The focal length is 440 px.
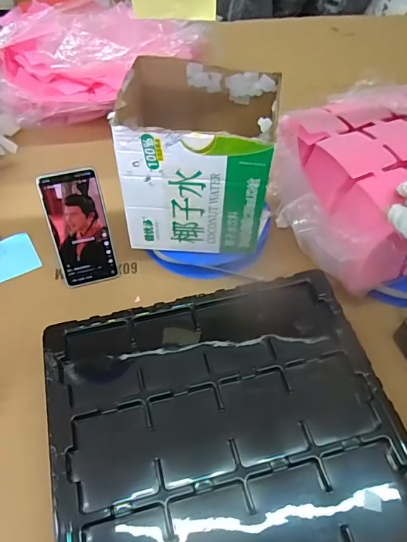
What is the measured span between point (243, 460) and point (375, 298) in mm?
311

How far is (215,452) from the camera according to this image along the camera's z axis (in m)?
0.469

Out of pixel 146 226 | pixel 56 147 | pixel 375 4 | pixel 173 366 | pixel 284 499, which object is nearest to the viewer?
pixel 284 499

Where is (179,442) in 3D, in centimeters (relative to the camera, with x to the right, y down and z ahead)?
(-2.6, 18.7, 47.5)

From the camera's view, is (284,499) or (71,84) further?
(71,84)

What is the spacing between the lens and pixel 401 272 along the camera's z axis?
62.0 cm

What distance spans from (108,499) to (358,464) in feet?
0.862

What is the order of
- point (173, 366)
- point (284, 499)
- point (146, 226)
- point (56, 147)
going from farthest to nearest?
point (56, 147)
point (146, 226)
point (173, 366)
point (284, 499)

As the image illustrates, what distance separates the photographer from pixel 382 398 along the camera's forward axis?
0.498m

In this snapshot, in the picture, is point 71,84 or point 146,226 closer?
point 146,226

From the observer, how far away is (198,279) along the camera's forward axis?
0.660m

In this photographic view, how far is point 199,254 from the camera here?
0.643 meters

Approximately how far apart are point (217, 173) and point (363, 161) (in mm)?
220

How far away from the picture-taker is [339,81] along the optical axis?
46.37 inches

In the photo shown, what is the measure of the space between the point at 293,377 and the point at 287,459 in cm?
9.2

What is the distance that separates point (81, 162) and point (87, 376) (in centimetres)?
48.2

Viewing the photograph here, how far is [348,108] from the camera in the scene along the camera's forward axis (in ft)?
2.294

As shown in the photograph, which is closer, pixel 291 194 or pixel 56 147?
pixel 291 194

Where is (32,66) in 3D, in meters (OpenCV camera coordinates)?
(-0.331, -0.395, 0.840)

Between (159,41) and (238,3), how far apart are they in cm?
144.6

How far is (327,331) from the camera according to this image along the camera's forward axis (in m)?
0.545

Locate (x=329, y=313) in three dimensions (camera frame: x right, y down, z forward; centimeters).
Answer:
(16.2, 5.5, 55.9)

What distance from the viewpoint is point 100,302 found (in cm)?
62.3
